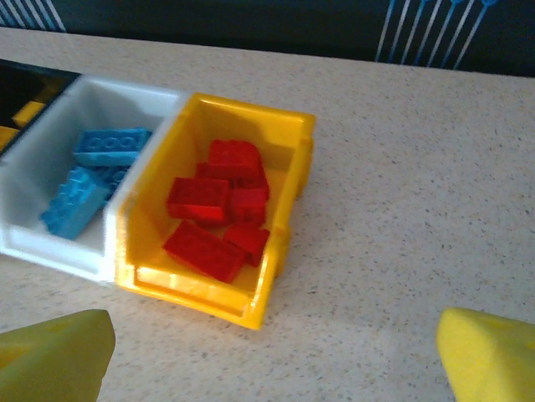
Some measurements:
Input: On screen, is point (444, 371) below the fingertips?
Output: yes
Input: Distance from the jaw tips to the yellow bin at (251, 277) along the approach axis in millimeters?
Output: 160
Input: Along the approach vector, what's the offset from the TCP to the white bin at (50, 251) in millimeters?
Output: 153
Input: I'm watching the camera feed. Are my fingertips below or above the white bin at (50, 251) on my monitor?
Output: below
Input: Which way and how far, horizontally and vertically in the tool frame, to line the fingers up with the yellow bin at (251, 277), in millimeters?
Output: left by 18, down by 112
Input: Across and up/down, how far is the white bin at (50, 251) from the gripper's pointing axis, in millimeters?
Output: left by 182, down by 81
